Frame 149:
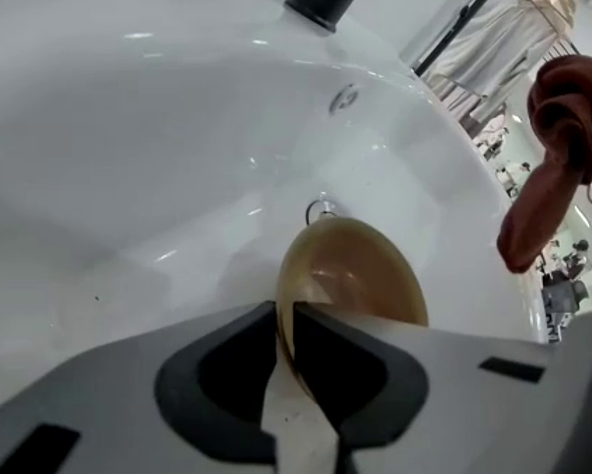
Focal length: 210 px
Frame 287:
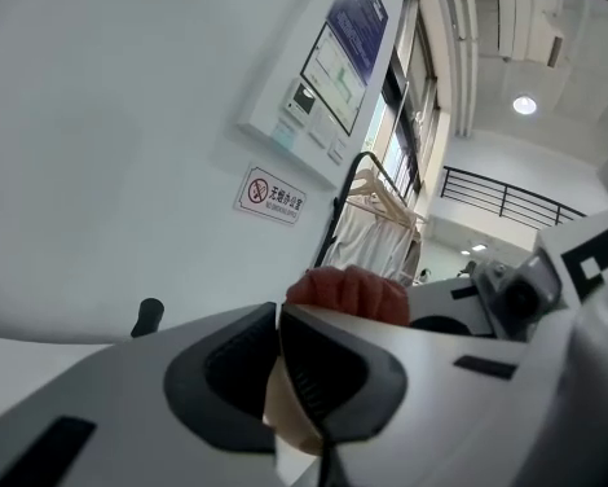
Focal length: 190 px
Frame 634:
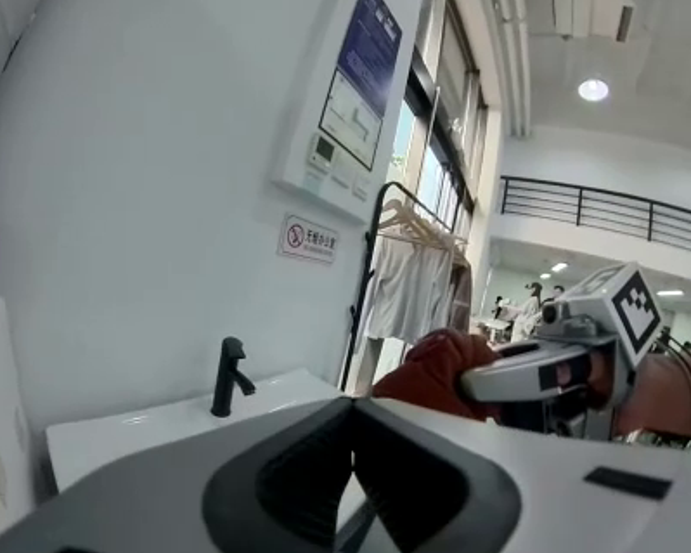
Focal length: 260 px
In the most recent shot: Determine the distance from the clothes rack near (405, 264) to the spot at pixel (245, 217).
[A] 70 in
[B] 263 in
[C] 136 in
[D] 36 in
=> [D] 36 in
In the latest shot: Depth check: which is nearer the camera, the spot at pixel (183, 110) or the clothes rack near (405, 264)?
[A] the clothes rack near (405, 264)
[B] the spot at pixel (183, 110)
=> [B] the spot at pixel (183, 110)
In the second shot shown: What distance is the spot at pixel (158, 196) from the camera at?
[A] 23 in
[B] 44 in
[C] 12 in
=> [C] 12 in
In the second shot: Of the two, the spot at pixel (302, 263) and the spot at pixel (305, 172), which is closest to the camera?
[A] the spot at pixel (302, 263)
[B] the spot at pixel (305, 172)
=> [B] the spot at pixel (305, 172)
